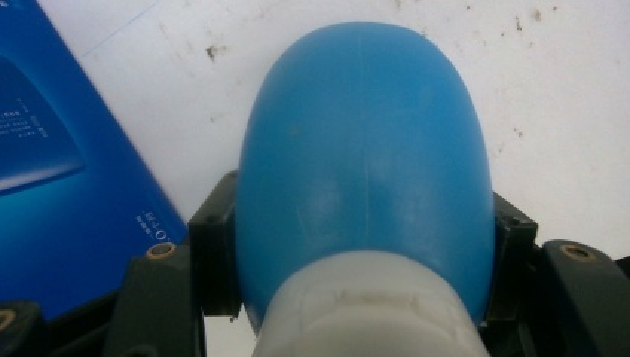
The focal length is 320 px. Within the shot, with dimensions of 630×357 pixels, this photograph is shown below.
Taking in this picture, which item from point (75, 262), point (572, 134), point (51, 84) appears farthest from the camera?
point (572, 134)

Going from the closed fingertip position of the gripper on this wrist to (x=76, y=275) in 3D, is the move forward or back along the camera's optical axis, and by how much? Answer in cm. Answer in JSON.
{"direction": "forward", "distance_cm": 4.5}

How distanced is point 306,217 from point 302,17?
16.5 cm

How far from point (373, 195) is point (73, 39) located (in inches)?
9.40

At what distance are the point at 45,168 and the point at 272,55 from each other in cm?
13.8

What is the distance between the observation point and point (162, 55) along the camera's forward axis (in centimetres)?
20.8

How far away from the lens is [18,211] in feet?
0.477

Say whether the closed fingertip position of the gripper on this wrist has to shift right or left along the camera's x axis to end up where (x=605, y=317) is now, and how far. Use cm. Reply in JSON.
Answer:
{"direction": "right", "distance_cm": 4.0}

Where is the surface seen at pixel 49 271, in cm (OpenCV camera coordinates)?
(-12.4, 4.3, 15.0)

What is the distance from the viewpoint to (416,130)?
0.240ft

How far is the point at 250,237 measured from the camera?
0.243 ft

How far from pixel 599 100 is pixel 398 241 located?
0.215 meters

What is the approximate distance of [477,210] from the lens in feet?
0.244

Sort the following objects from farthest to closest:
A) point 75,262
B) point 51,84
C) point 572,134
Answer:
point 572,134 → point 51,84 → point 75,262

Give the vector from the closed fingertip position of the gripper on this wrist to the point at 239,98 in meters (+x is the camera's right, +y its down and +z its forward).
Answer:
(-0.059, -0.060, 0.100)

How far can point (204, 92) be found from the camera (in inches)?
8.41

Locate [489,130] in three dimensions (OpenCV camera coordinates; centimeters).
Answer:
(11.3, -3.2, 20.8)

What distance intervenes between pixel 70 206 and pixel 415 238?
7.14 inches

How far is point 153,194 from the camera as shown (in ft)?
0.734

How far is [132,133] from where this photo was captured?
226 millimetres

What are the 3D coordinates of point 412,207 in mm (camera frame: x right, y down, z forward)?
(21, 6, 68)

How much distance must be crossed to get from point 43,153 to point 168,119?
7.4 cm

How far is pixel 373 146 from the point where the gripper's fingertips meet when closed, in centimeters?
4.5

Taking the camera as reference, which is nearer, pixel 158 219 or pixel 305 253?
pixel 305 253

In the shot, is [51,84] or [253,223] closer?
[253,223]

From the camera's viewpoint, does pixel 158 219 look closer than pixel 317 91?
No

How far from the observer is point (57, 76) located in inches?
7.52
